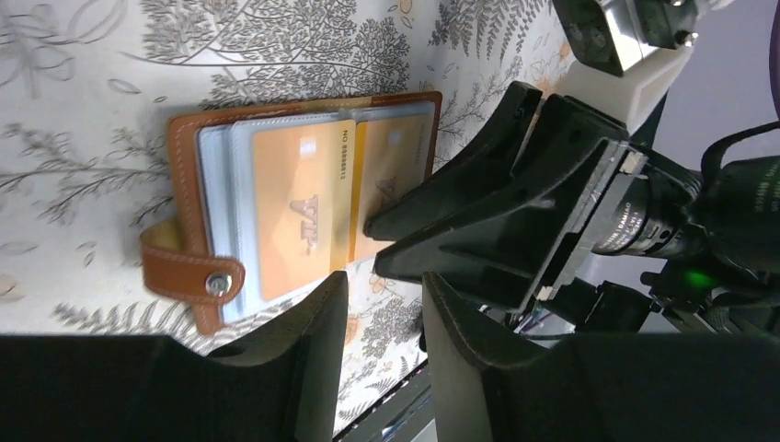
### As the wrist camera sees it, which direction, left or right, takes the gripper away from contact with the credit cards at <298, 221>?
Right

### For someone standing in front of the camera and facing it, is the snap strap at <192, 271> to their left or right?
Right

